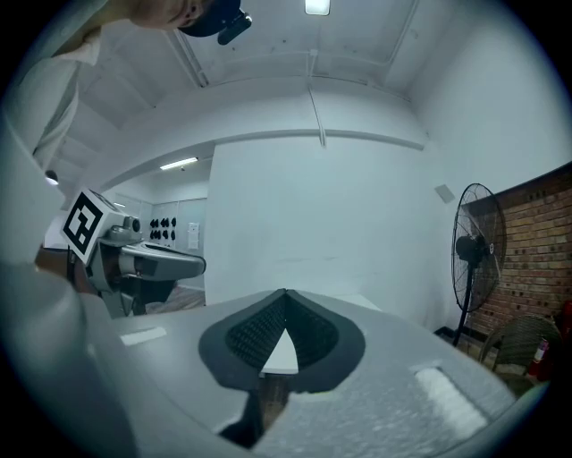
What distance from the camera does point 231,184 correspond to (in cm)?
104.6

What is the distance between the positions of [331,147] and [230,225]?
107.2cm

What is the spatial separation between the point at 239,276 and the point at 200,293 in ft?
9.13

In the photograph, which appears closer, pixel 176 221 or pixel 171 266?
pixel 171 266

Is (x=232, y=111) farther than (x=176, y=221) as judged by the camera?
No

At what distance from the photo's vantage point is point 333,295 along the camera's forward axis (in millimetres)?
889

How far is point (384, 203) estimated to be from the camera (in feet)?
3.15

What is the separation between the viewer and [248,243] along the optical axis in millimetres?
972

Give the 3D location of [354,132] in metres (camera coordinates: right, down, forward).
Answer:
(0.617, -0.860, 1.011)

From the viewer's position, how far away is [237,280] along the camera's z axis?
0.94 meters

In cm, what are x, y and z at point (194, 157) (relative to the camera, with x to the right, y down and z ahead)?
(-106.1, -79.8, 128.1)

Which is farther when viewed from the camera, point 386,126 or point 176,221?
point 176,221

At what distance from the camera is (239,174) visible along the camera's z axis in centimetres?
105.3

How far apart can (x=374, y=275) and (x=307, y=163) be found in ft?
3.40

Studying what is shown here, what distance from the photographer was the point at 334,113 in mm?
1033

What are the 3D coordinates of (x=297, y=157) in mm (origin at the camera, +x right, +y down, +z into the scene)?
(87, -573, 1045)

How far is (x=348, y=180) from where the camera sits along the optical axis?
100.0cm

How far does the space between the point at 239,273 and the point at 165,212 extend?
159.70 inches

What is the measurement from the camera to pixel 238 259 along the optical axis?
0.96 metres

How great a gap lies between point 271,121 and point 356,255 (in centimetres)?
135.4

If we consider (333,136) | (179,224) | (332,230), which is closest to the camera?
(332,230)

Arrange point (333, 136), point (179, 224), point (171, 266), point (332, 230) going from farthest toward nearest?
1. point (179, 224)
2. point (333, 136)
3. point (332, 230)
4. point (171, 266)

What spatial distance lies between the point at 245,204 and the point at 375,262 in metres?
1.10
